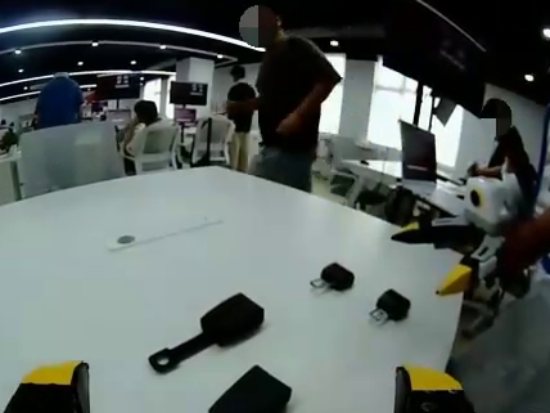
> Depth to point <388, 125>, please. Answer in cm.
426.9 cm
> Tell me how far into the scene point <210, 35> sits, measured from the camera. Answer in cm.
421.7 cm
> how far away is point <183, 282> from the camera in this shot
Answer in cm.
40.4 cm
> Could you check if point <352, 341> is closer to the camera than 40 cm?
Yes
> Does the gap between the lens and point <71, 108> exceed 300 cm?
No
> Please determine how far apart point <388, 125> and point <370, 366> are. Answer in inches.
184.1 in
